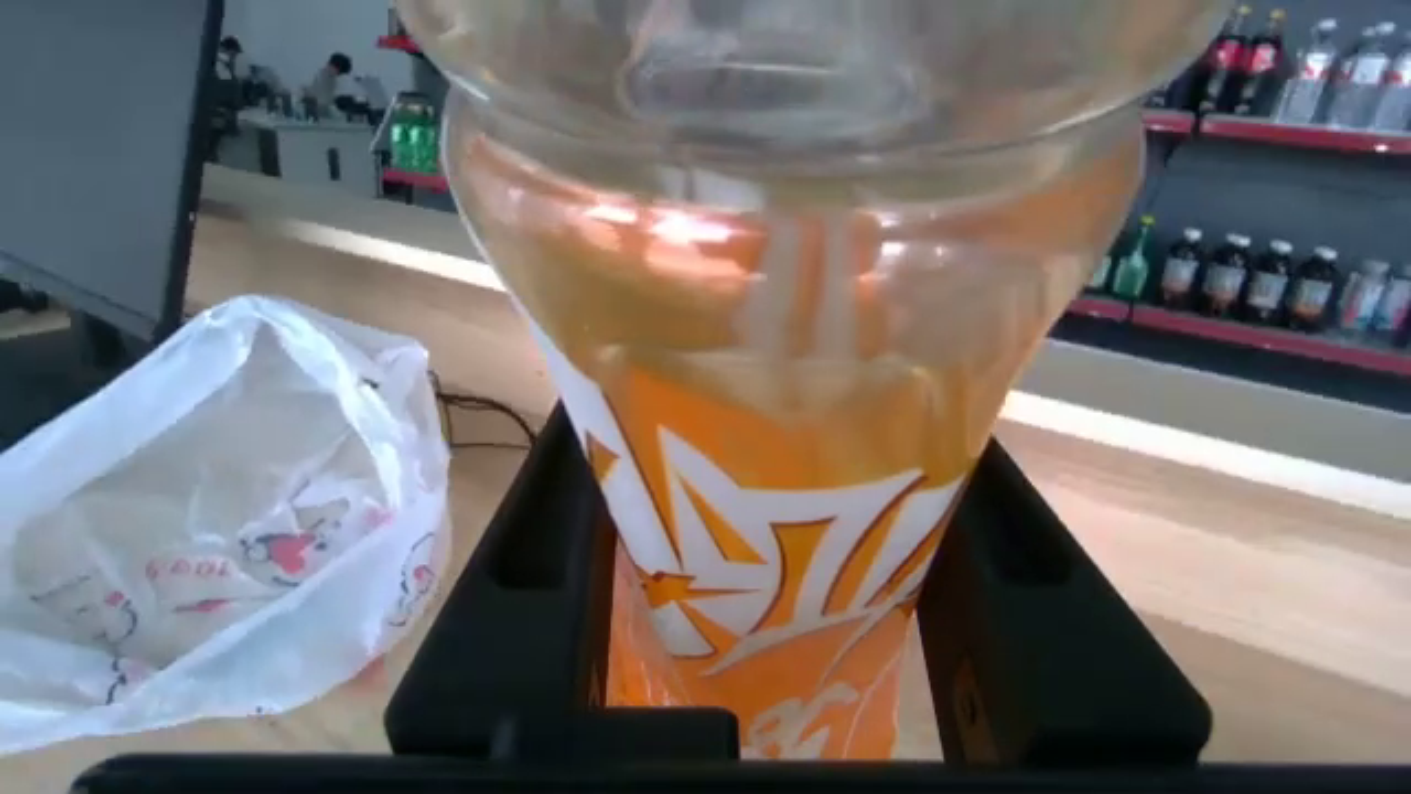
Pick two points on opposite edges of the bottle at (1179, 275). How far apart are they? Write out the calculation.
Actual size ≈ 18.6 cm
Opposite edges: (1171, 306), (1193, 228)
Size in pixels = √((1193 − 1171)² + (306 − 228)²) = 81 px
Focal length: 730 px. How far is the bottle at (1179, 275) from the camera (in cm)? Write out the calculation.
Depth = focal length × actual size ÷ size in pixels = 730 × 18.6 ÷ 81 = 167.6 cm
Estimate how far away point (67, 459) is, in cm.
45.8
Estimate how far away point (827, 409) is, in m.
0.069
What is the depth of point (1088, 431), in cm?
40.8
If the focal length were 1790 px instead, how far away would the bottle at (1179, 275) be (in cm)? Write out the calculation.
Depth = focal length × actual size ÷ size in pixels = 1790 × 18.6 ÷ 81 = 411.0 cm
